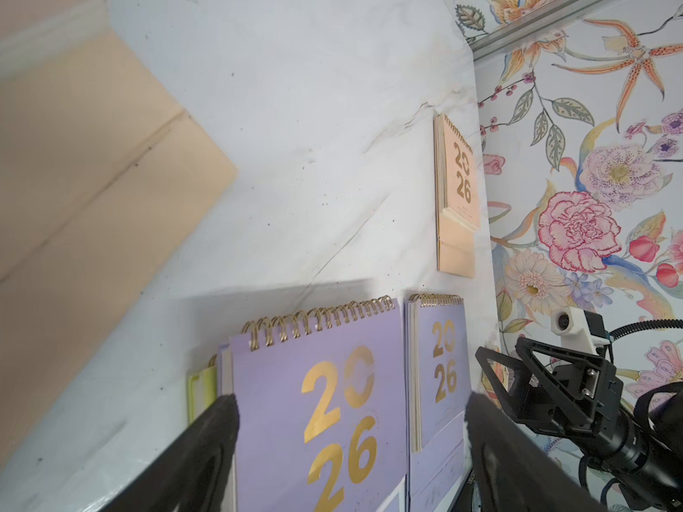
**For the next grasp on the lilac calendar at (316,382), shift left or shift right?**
Left.

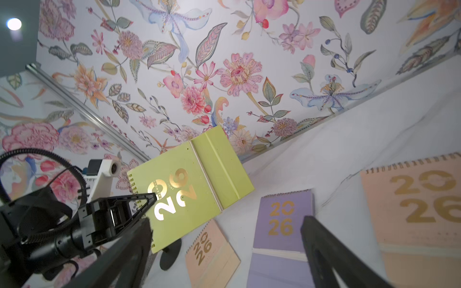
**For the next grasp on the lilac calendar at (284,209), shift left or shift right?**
Right.

